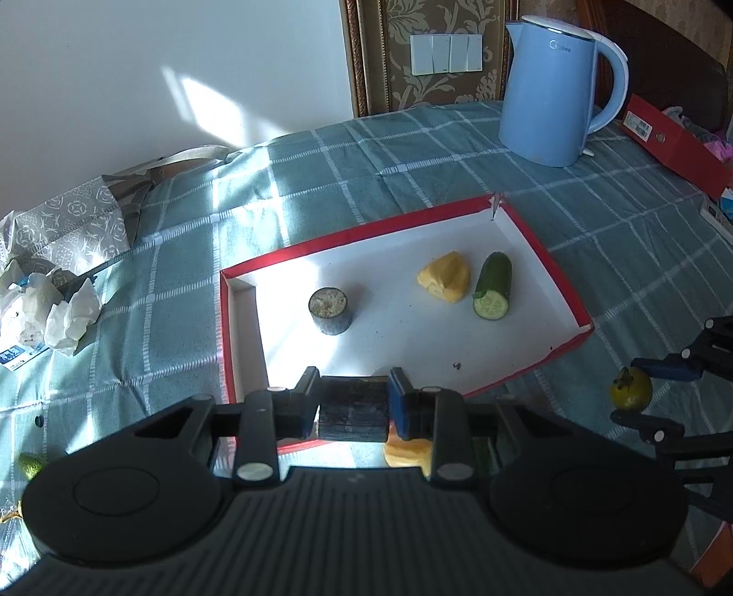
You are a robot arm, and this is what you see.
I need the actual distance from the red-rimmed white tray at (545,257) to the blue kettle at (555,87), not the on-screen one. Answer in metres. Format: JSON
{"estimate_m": 0.29}

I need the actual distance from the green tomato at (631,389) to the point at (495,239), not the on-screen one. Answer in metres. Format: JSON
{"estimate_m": 0.23}

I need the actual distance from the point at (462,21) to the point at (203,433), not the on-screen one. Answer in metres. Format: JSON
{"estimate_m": 0.78}

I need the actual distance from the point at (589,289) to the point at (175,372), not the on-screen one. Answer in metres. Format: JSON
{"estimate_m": 0.44}

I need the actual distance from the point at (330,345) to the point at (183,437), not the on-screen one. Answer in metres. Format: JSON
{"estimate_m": 0.23}

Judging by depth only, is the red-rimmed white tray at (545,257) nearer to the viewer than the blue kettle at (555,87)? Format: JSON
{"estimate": true}

